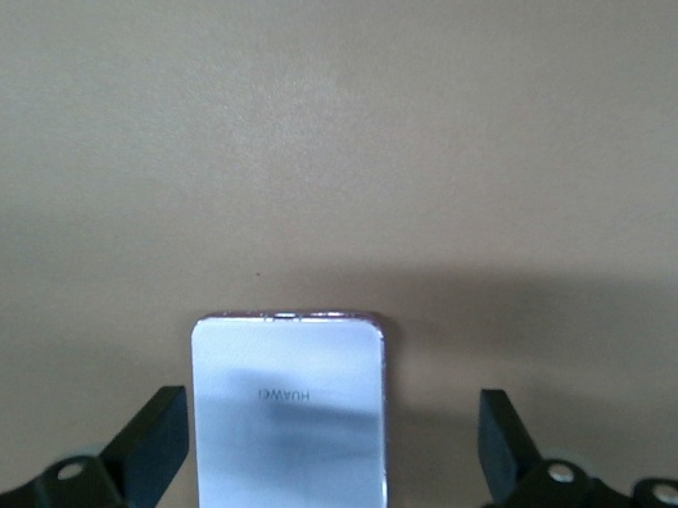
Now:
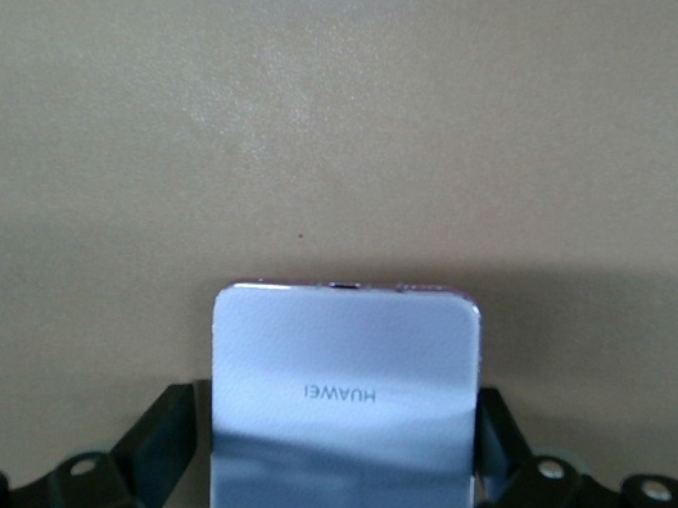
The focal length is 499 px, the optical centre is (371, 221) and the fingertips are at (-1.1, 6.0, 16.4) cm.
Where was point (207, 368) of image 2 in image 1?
[190, 377]
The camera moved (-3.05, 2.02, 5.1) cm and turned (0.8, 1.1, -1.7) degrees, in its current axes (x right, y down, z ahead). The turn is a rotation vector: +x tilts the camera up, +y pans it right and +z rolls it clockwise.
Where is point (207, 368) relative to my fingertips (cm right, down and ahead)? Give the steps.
Match in image 1: (190, 377)
Lens distortion: small
With the camera's turn undone = (190, 377) rotated by (-0.8, -1.1, 1.7) degrees = (174, 380)
Shift in x = 174 − 207 = -33 px
Pixels from centre = 174 − 371 = -197 px
Depth = (focal length × move right − pixels from centre × move ahead) ÷ shift = (499 × (-3.05) − (-197) × 5.1) ÷ (-33) = (-1521.95 − (-1004.7)) ÷ (-33) = -517.25 ÷ (-33) = 15.7 cm
Right of the camera = (x − centre x) × depth ÷ focal length = (207 − 371) × 15.7 ÷ 499 = -5.2 cm
Down from the camera = (y − centre y) × depth ÷ focal length = (368 − 221) × 15.7 ÷ 499 = 4.6 cm
From the fingertips = (right, down, depth) − fingertips = (-5.2, 4.6, 15.7) − (-1.1, 6.0, 16.4) = (-4.1, -1.4, -0.7) cm
Would the fingertips close on that exact spot? maybe
